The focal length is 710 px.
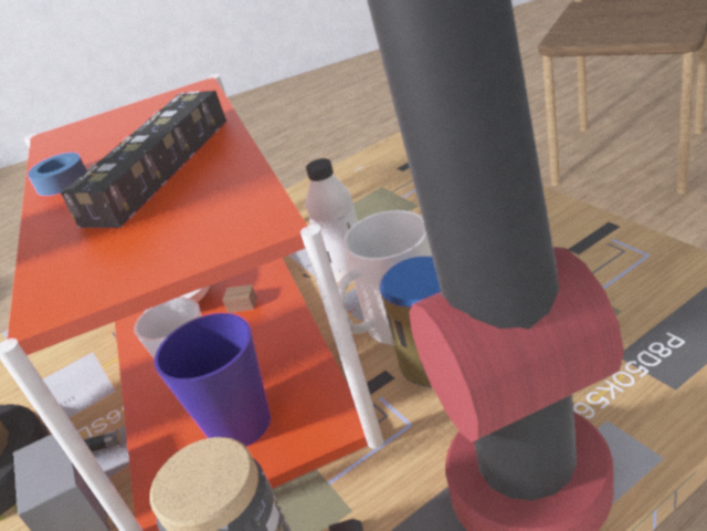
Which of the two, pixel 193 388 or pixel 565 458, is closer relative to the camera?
pixel 565 458

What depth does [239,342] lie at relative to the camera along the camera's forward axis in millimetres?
669

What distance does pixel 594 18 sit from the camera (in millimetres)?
2100

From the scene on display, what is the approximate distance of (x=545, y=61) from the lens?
2026 millimetres

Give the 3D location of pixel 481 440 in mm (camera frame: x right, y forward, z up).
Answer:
(93, 513, -128)

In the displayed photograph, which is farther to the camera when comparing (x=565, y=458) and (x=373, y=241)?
(x=373, y=241)

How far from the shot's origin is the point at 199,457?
47.8 cm

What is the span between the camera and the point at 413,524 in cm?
57.0

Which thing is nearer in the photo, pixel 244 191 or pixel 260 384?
pixel 244 191

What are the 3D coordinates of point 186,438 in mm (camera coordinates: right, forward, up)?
(-162, 690, -167)

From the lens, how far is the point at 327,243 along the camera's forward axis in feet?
2.738

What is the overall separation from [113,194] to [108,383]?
31.0 cm

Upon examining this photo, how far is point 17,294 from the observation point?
0.535m

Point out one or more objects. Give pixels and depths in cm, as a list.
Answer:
- box (54, 491): 59.6 cm
- cup (224, 389): 60.9 cm
- block (240, 299): 82.8 cm

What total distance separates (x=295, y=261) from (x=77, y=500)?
0.410 meters

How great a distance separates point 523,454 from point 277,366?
0.321 meters

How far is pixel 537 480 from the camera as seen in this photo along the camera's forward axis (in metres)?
0.511

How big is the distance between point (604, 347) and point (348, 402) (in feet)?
0.973
